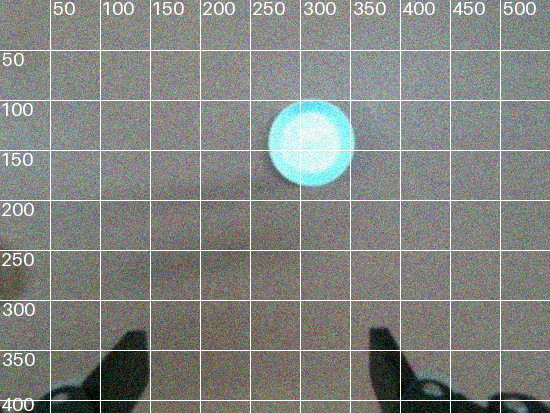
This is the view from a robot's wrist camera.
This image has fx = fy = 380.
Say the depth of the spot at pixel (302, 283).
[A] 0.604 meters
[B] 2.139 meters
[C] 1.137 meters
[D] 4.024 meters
A
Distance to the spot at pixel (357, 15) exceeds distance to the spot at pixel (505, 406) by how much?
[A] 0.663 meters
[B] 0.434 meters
B
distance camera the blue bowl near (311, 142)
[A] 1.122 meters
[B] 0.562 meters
B
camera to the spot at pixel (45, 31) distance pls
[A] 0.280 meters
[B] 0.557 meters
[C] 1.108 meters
B
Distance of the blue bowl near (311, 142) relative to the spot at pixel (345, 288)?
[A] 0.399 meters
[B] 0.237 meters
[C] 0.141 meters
B
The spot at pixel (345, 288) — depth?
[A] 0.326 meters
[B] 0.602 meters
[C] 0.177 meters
B
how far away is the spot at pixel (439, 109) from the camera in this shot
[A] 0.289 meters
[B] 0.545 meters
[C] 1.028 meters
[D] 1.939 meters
B
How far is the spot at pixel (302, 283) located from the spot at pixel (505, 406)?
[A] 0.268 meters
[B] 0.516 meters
B
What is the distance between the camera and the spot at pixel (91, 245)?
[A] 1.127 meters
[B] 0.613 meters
B
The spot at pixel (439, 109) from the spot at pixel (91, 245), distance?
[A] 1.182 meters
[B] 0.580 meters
B
